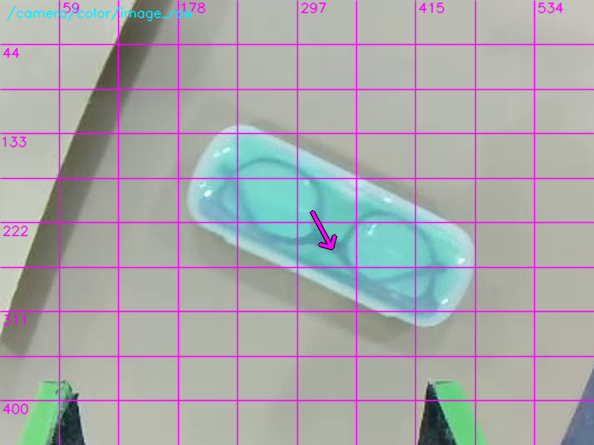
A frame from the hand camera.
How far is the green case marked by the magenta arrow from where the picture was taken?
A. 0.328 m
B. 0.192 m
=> A.
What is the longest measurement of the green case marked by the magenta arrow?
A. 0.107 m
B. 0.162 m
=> B.
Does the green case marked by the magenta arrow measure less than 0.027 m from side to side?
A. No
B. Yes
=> A.
